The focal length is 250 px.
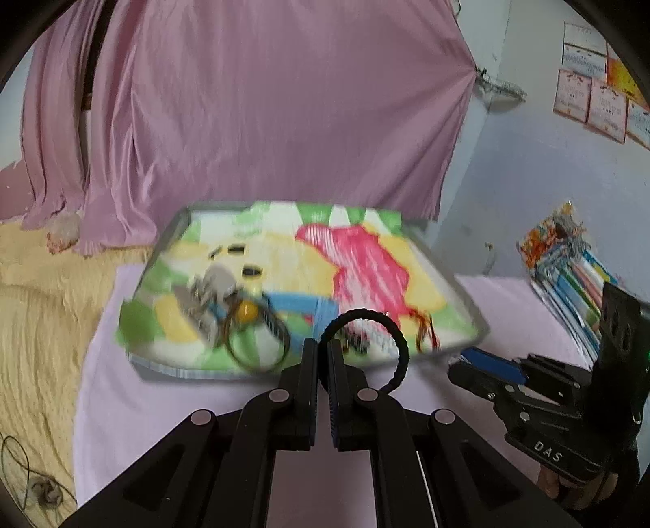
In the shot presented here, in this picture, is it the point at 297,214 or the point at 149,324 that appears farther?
the point at 297,214

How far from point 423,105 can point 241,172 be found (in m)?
0.795

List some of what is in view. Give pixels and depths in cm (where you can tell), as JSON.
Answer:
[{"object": "yellow bead", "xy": [248, 311], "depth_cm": 18.0}, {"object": "red cord", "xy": [425, 325]}, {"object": "black hair tie", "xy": [380, 337]}, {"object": "blue watch", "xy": [301, 307], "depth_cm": 21.4}, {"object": "pink cloth", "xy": [163, 406], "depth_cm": 13.7}]

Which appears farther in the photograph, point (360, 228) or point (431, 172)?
point (431, 172)

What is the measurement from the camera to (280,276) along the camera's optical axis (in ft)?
0.883

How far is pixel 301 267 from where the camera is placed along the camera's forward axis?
293 millimetres

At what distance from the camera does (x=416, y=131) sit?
0.853 meters

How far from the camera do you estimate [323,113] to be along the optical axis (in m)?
0.754

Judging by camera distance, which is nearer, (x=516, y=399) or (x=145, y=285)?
(x=516, y=399)

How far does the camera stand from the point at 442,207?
1268 millimetres

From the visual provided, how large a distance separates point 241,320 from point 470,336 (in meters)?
0.239

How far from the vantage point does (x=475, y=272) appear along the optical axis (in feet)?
3.723

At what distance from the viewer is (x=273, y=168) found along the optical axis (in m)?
0.830

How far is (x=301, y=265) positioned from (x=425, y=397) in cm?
19.9

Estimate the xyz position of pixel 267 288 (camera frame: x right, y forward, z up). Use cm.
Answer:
(-5.5, 25.0, -0.6)

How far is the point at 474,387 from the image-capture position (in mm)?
148

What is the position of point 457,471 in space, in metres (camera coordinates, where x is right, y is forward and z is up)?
(0.034, 0.042, -0.047)

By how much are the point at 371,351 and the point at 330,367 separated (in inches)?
5.21
